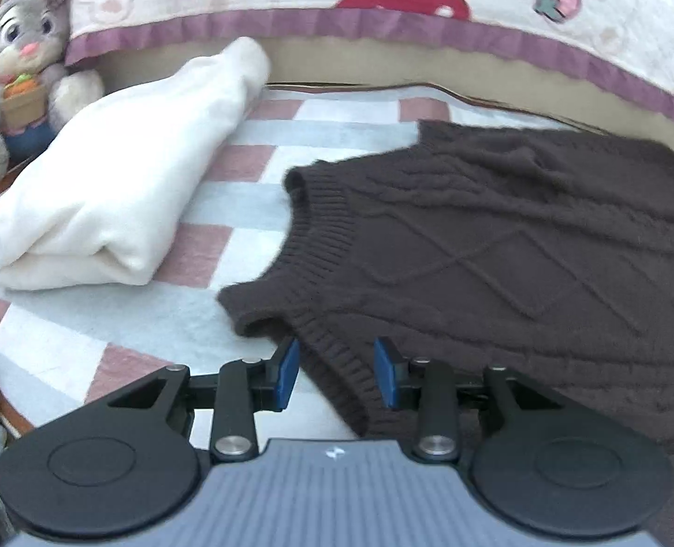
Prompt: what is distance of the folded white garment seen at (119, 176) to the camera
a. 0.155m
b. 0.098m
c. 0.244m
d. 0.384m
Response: c

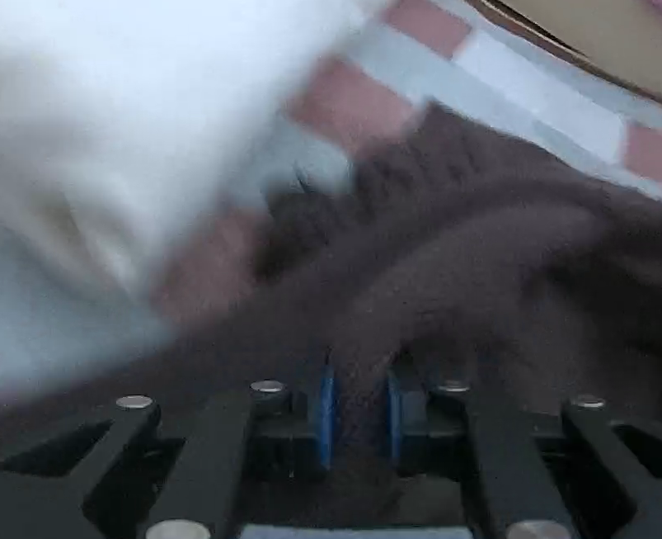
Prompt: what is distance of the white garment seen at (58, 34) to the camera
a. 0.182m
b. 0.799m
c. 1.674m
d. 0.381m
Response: a

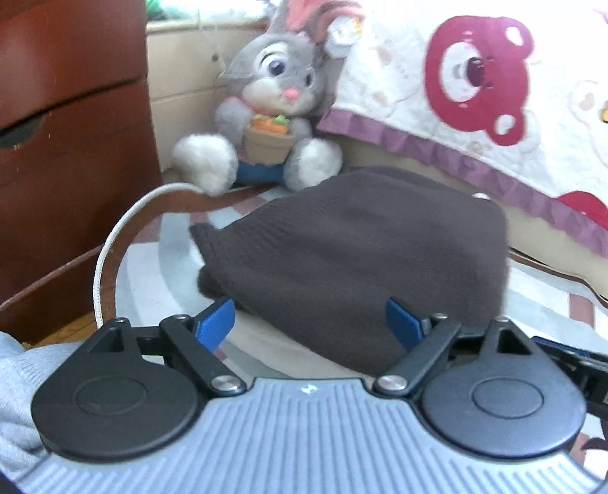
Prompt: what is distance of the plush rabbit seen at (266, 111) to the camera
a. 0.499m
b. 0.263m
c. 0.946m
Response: a

